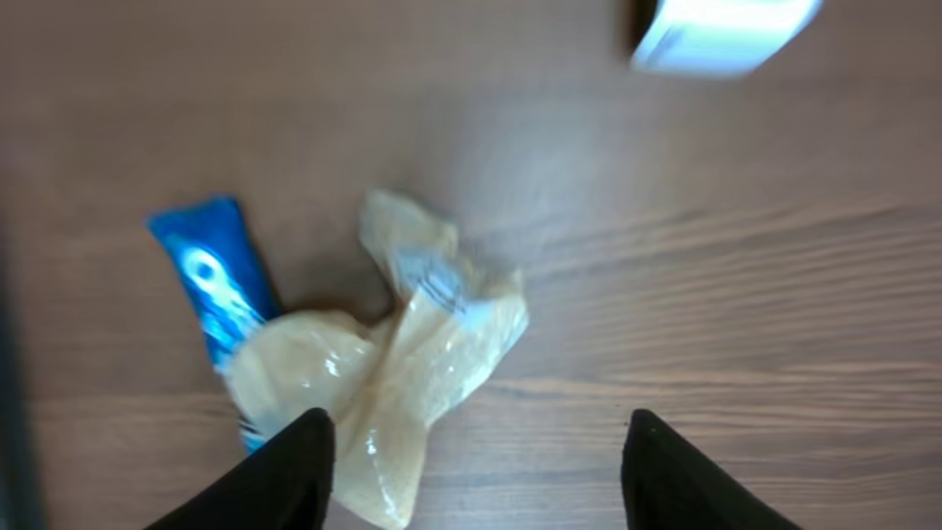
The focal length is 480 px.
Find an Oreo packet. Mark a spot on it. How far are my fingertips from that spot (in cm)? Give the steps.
Where the fingertips would meet: at (467, 435), depth ~ 9.5 cm
Oreo packet: at (200, 233), depth ~ 30.5 cm
Forward = object depth - fingertip depth = 30.5 - 9.5 = 21.0 cm
Right of the fingertips ~ -17.3 cm
Down from the fingertips ~ -5.5 cm
Straight-line distance = sqrt(forward**2 + right**2 + down**2) = sqrt(21.0**2 + (-17.3)**2 + (-5.5)**2) = 27.8 cm
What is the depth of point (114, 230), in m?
0.335
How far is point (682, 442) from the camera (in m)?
0.078
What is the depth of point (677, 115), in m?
0.349
